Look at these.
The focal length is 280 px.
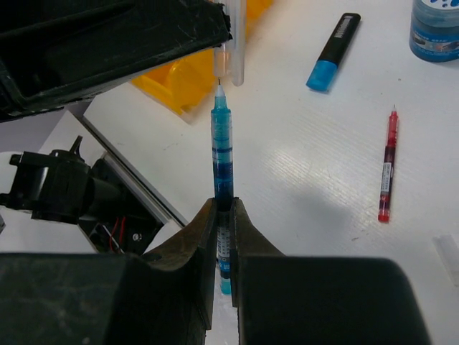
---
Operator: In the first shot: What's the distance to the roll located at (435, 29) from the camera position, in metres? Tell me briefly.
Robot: Depth: 0.256 m.
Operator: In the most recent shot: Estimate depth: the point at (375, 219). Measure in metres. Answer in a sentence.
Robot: I'd say 0.275 m.
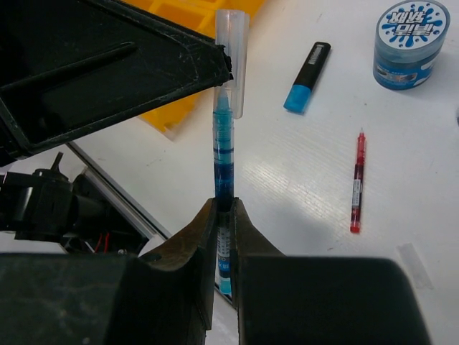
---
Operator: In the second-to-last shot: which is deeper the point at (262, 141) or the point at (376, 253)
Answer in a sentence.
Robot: The point at (262, 141) is more distant.
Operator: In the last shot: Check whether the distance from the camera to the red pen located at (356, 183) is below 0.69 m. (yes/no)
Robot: Yes
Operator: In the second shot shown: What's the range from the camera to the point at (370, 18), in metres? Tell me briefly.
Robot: Roughly 0.377 m from the viewpoint.
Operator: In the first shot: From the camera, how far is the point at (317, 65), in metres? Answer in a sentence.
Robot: I'd say 0.340 m.
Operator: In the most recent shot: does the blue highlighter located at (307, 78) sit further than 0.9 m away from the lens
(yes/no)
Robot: No
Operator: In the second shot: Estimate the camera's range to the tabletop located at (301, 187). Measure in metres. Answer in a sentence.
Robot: The depth is 0.342 m.
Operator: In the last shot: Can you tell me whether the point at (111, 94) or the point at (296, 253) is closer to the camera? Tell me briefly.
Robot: The point at (111, 94), by the look of it.
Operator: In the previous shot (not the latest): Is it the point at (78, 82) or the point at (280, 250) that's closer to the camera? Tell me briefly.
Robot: Looks like the point at (78, 82).
